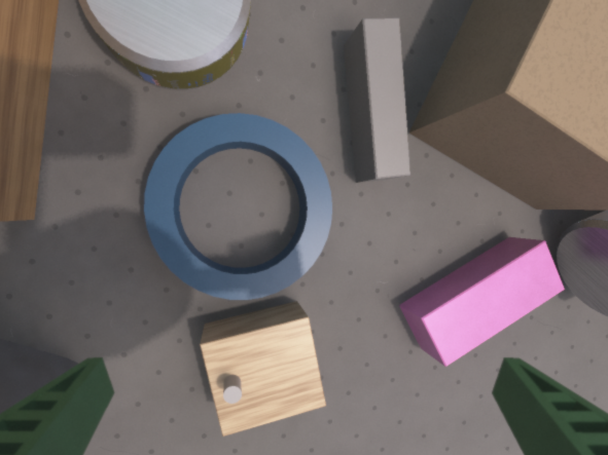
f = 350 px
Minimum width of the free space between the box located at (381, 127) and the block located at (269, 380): 89 mm
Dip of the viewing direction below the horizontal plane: 78°
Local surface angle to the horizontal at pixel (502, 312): 0°
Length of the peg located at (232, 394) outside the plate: 13 mm
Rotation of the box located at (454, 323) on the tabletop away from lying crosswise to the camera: 29°
